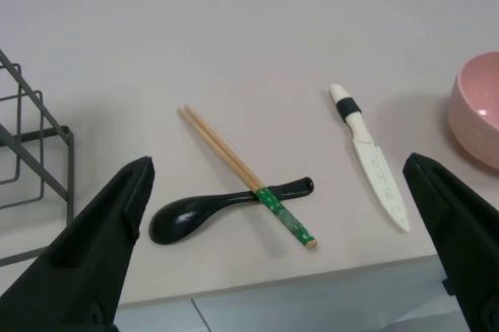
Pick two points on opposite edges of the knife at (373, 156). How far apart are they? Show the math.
Actual size ≈ 3.1 cm
Opposite edges: (358, 163), (383, 152)
Size in pixels = √((383 - 358)² + (163 - 152)²) = 27 px
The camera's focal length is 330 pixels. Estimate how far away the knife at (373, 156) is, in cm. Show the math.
Distance from the camera = focal length · actual size / size in pixels = 330 · 3.1 / 27 = 37.9 cm
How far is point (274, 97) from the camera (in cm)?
42.4
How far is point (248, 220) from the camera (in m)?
0.321
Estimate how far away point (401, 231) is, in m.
0.315
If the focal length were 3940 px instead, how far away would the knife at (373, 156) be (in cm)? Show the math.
Distance from the camera = focal length · actual size / size in pixels = 3940 · 3.1 / 27 = 452.4 cm
